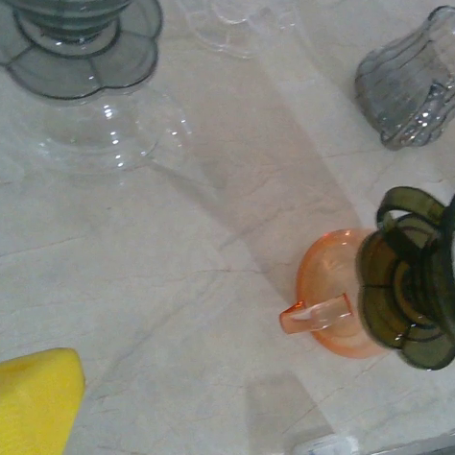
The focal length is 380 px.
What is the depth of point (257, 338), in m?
0.287
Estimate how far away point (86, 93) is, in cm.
18.7
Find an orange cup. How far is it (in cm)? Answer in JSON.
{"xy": [336, 311], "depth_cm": 23.7}
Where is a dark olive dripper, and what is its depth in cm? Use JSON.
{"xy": [413, 297], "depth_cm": 21.6}
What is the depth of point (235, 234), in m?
0.302
